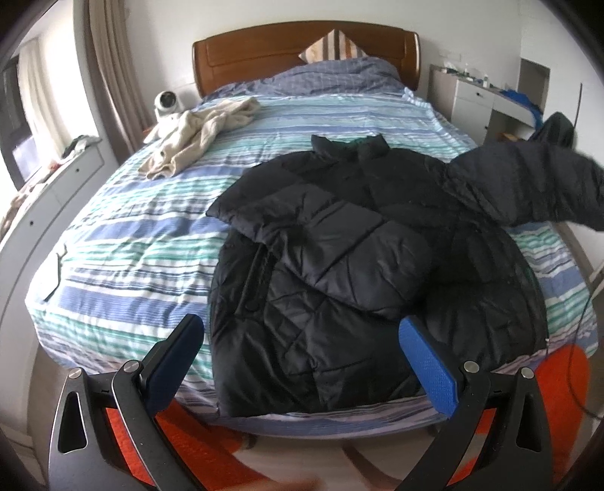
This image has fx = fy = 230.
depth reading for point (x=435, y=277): 10 inches
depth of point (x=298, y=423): 10 inches
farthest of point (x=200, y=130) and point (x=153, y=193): Point (x=200, y=130)
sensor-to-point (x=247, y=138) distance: 28 inches
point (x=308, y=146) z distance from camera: 24 inches
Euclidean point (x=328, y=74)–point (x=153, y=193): 53 inches
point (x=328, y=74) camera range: 47 inches
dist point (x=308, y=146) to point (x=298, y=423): 25 inches
